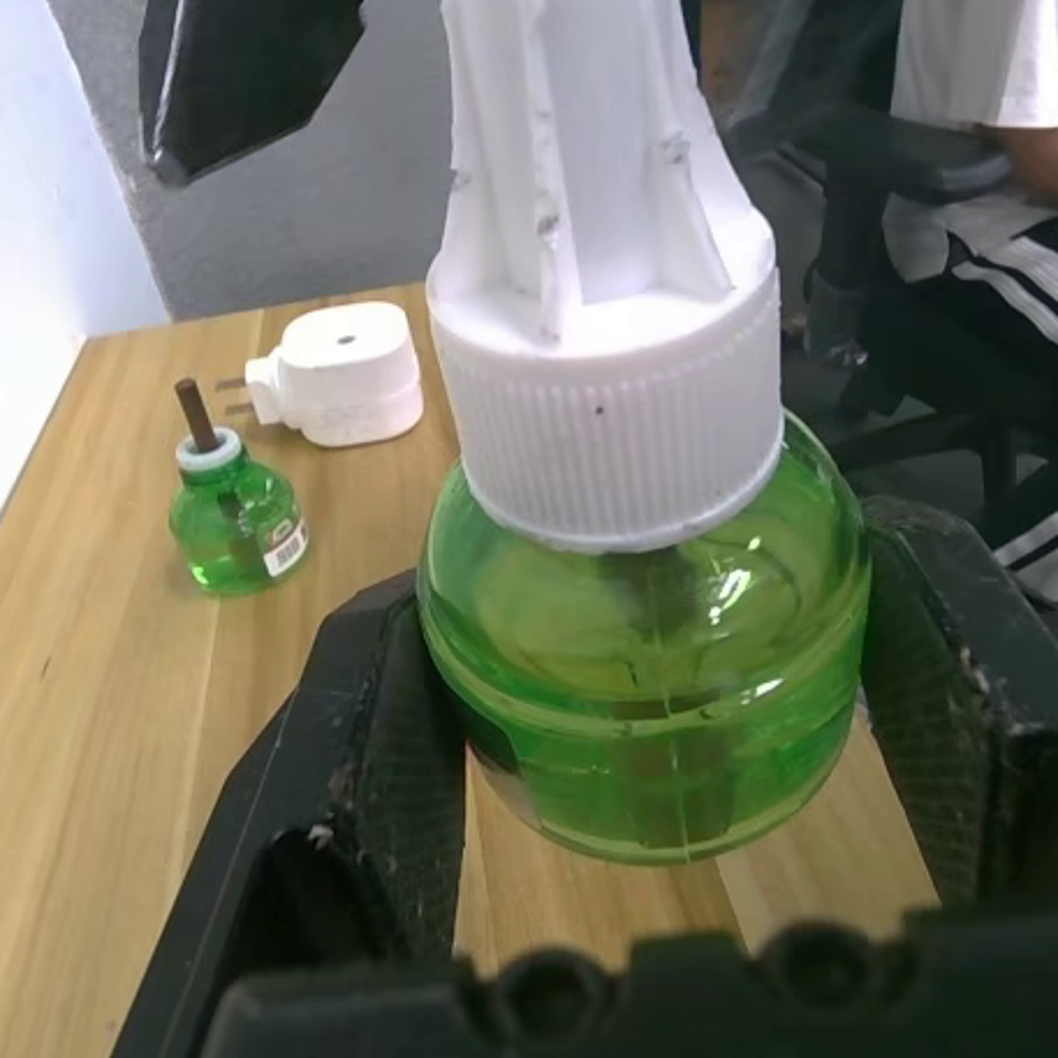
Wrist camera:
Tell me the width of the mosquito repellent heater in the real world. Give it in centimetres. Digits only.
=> 7.5
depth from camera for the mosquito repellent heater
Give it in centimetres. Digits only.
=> 37.6
